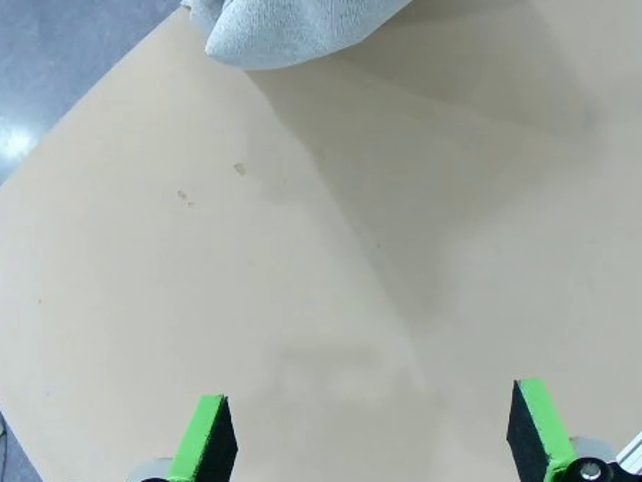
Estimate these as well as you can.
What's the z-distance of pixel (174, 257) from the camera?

0.436 metres

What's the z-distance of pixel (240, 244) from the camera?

0.426 metres

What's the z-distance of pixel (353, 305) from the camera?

0.402 metres

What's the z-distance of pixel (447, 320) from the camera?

0.387 metres

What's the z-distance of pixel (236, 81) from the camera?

0.447 metres

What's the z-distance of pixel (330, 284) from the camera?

0.408 metres

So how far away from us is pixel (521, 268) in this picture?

0.381 metres

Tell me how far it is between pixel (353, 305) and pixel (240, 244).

0.107 metres

